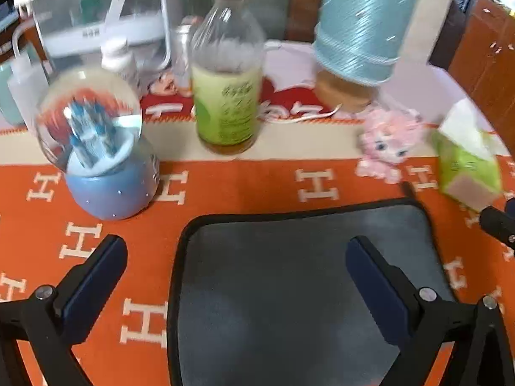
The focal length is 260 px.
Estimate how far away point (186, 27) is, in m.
0.309
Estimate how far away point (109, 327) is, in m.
0.185
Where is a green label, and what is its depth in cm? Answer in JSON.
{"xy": [226, 99], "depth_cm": 24.1}
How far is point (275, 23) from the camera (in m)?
0.543
